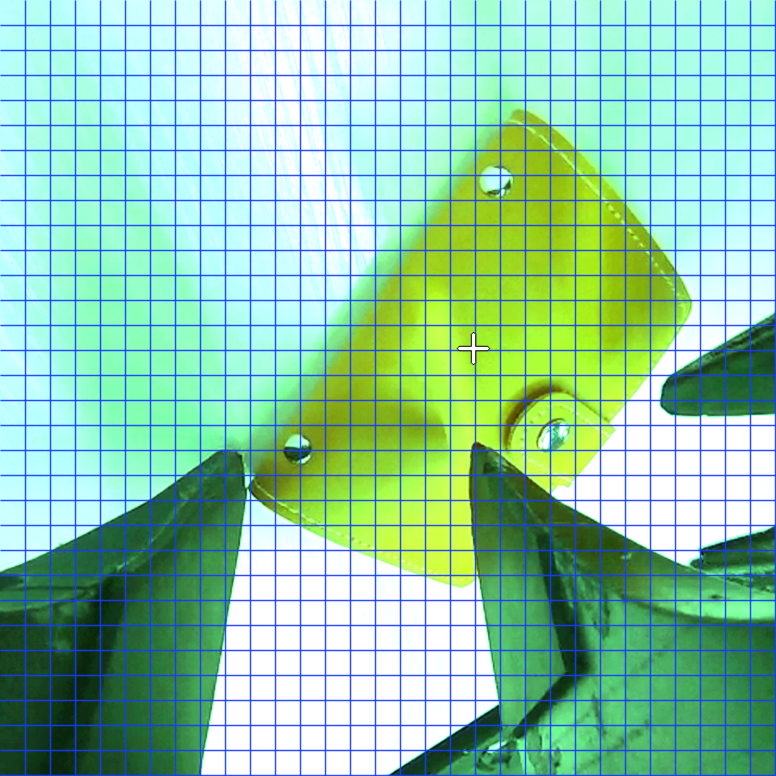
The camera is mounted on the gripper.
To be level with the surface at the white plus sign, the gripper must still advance 0.8 inches.
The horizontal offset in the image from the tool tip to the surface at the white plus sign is 1.1 inches right.
